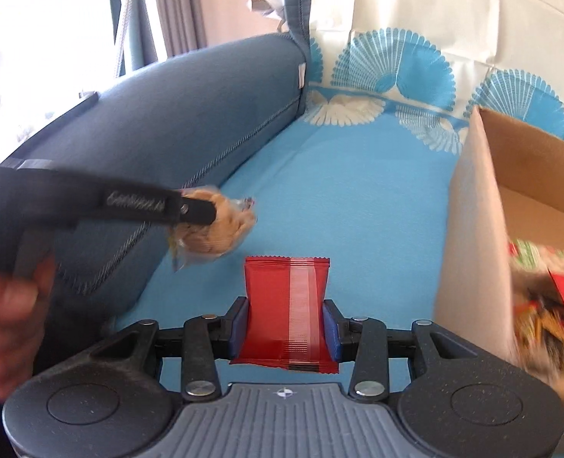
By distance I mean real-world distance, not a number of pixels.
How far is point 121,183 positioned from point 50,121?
0.186 meters

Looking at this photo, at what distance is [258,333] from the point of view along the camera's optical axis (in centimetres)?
11.9

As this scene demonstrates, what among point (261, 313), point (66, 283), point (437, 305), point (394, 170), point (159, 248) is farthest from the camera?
point (394, 170)

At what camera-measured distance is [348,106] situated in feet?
1.830

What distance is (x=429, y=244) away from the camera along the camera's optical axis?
291mm

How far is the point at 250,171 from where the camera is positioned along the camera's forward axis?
16.38 inches

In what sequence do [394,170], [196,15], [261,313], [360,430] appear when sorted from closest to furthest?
[360,430], [261,313], [394,170], [196,15]

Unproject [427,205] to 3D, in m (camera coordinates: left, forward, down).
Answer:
(-0.187, 0.335, -0.031)

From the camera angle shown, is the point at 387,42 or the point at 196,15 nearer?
the point at 387,42

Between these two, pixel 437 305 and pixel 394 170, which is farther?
pixel 394 170

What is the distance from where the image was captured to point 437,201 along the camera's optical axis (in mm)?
340

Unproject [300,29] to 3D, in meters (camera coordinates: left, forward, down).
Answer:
(-0.040, 0.516, -0.437)

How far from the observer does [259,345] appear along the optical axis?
0.384 feet

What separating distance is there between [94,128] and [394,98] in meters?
0.537

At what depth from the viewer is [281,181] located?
1.272 feet

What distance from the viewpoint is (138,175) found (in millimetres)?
251

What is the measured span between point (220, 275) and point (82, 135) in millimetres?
192

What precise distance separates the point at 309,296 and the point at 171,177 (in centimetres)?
23.2

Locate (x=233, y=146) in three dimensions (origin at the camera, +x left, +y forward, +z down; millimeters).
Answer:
(67, 388, -116)

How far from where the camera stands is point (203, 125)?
0.319m

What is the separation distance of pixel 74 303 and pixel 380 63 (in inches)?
24.71

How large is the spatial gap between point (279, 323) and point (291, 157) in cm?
34.7

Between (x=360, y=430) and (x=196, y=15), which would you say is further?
(x=196, y=15)
